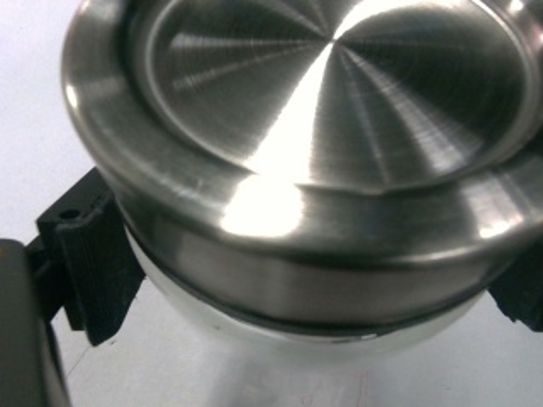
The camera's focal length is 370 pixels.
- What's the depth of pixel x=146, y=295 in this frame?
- 17.6 cm
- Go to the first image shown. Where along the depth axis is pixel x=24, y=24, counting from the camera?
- 28.5 cm
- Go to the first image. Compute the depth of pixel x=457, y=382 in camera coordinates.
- 15.7 cm
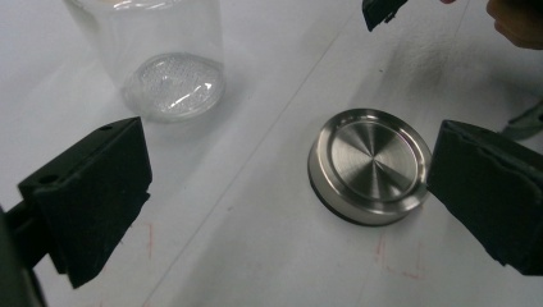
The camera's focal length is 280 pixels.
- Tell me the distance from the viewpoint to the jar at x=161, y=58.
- 21.4 cm
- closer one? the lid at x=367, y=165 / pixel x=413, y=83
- the lid at x=367, y=165
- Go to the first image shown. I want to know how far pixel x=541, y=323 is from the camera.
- 7.6 cm
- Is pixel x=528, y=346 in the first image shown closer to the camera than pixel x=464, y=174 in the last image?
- no
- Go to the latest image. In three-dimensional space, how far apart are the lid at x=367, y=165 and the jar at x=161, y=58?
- 17.2 cm
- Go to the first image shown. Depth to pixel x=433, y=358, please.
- 16.2 cm
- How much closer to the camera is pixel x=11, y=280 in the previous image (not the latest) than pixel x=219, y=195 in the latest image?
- 10.2 cm
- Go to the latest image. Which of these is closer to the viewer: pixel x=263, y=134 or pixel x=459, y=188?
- pixel x=459, y=188
